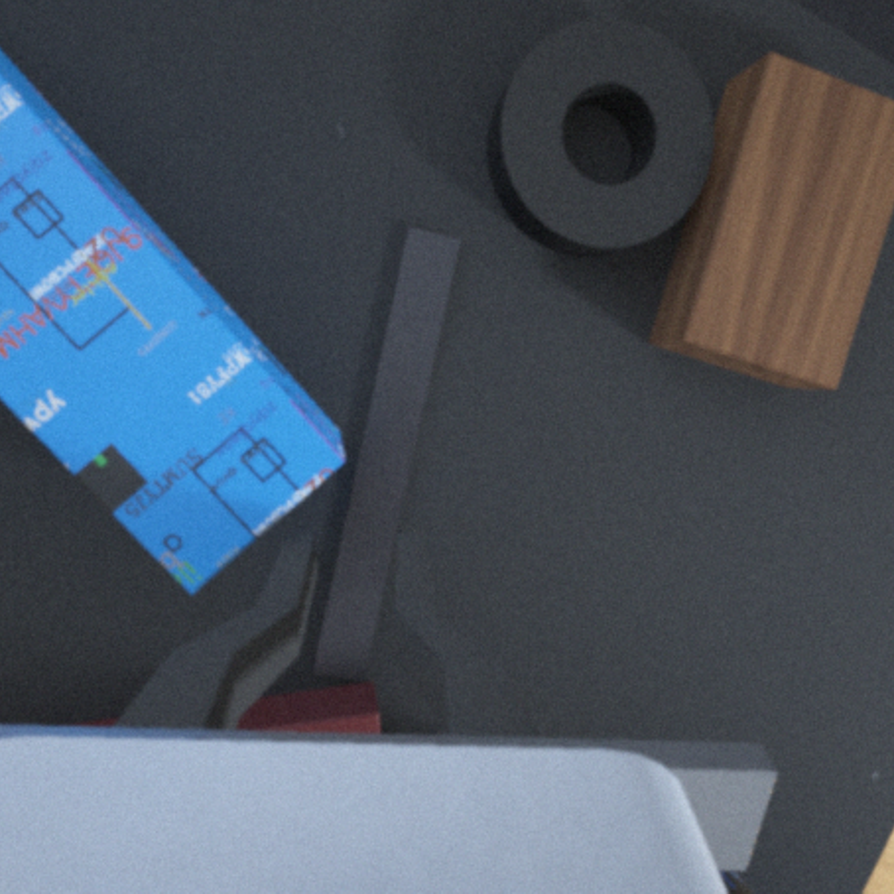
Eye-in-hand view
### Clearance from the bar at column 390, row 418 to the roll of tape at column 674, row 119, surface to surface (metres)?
0.019 m

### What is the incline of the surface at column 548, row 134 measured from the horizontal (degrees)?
0 deg

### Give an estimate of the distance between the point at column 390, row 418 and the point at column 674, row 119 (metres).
0.135 m

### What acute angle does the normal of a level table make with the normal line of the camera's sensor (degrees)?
12 deg

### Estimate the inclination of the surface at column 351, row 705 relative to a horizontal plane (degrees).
89 deg

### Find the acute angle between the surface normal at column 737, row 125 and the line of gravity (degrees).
90 deg

